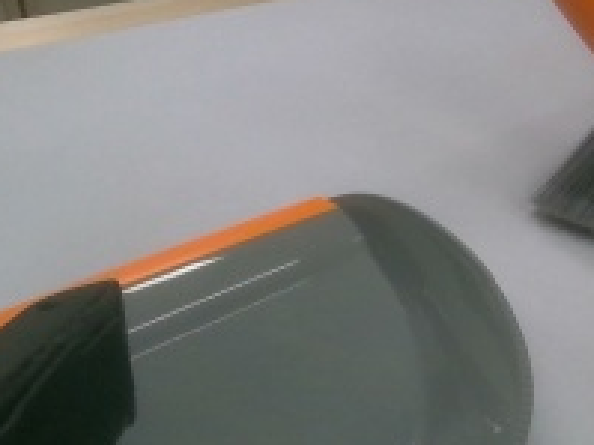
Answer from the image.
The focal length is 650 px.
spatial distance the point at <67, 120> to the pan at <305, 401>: 200 millimetres
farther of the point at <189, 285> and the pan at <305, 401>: the point at <189, 285>
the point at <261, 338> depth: 206 millimetres
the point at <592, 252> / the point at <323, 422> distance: 135 millimetres
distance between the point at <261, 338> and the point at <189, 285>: 33 millimetres
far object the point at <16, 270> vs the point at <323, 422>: the point at <16, 270>
